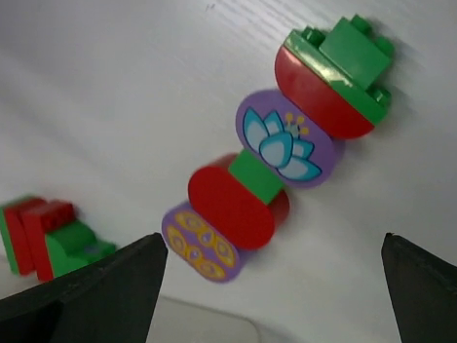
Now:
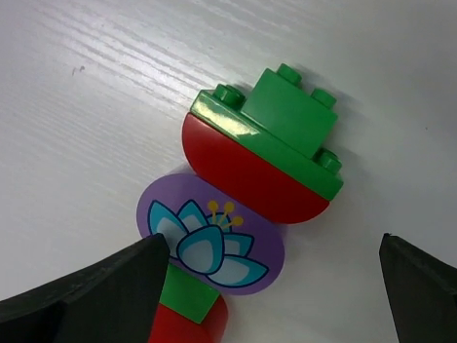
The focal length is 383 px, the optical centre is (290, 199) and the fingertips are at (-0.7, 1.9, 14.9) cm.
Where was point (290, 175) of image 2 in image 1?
[348, 102]
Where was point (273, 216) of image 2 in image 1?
[330, 131]
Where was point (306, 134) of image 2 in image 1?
[365, 72]
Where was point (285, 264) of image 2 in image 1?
[336, 169]
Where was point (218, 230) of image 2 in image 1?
[290, 135]
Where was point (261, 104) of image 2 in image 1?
[335, 45]
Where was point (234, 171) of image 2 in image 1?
[308, 93]
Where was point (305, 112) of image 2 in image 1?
[367, 55]
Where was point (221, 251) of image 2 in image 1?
[290, 152]
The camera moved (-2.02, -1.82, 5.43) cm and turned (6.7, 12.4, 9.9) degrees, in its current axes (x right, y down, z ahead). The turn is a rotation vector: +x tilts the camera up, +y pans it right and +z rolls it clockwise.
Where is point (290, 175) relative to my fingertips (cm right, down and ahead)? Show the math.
Same point in image 1: (348, 102)
Lens distortion: small
Corrected for the turn = (348, 102) rotated by (-6.7, -12.4, -9.9) degrees = (251, 148)
Shift in x = 251 − 290 = -39 px
Pixels from centre = 251 − 290 = -39 px
Depth = (focal length × move right − pixels from centre × move ahead) ÷ shift = (383 × (-2.02) − (-39) × 5.43) ÷ (-39) = (-773.66 − (-211.77)) ÷ (-39) = -561.89 ÷ (-39) = 14.4 cm
Right of the camera = (x − centre x) × depth ÷ focal length = (290 − 290) × 14.4 ÷ 383 = 0.0 cm
Down from the camera = (y − centre y) × depth ÷ focal length = (175 − 199) × 14.4 ÷ 383 = -0.9 cm
Offset = (right, down, depth) − fingertips = (0.0, -0.9, 14.4) − (-0.7, 1.9, 14.9) = (0.7, -2.8, -0.5) cm
Would closing now pinch that exact spot? no
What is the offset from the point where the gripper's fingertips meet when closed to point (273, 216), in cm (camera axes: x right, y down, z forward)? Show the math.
Same point in image 1: (330, 131)
Lens distortion: small
Corrected for the turn = (330, 131) rotated by (-6.7, -12.4, -9.9) degrees = (239, 178)
Shift in y = 178 − 216 = -38 px
Pixels from centre = 178 − 199 = -21 px
Depth = (focal length × move down − pixels from centre × move ahead) ÷ shift = (383 × (-1.82) − (-21) × 5.43) ÷ (-38) = (-697.06 − (-114.03)) ÷ (-38) = -583.03 ÷ (-38) = 15.3 cm
Right of the camera = (x − centre x) × depth ÷ focal length = (273 − 290) × 15.3 ÷ 383 = -0.7 cm
Down from the camera = (y − centre y) × depth ÷ focal length = (216 − 199) × 15.3 ÷ 383 = 0.7 cm
Offset = (right, down, depth) − fingertips = (-0.7, 0.7, 15.3) − (-0.7, 1.9, 14.9) = (0.0, -1.2, 0.4) cm
Would closing now pinch that exact spot? maybe
